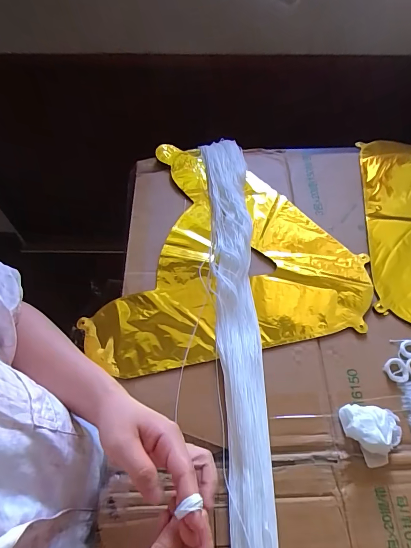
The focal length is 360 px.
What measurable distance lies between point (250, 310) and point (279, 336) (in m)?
0.05

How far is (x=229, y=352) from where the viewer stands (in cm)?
41.7

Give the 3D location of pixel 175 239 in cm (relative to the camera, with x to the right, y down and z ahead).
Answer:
(-4.3, -5.0, 52.7)

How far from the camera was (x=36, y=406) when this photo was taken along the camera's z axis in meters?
0.30

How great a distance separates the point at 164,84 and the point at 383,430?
0.91 metres

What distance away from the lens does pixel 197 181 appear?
0.59m

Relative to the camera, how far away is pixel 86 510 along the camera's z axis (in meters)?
0.37

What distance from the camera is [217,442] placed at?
0.39 meters

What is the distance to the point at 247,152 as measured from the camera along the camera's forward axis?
63.7 cm

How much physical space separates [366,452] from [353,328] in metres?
0.14

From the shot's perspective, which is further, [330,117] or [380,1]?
[330,117]

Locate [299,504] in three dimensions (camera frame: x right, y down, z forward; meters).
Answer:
(0.095, 0.232, 0.351)

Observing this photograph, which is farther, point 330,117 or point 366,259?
point 330,117

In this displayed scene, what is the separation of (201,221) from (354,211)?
234mm

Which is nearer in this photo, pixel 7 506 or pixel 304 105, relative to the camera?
pixel 7 506

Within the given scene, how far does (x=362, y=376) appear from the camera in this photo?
416mm

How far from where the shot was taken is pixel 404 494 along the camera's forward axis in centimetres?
35.1

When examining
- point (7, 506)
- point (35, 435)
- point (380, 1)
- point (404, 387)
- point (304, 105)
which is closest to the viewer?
point (7, 506)

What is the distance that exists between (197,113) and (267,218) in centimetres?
62.4

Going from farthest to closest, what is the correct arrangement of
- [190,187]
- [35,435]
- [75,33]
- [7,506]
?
[75,33] → [190,187] → [35,435] → [7,506]

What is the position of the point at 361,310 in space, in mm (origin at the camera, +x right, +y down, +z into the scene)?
(200, 47, 453)

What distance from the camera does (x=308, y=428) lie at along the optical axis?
15.23 inches

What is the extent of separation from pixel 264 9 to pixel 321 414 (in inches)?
31.60
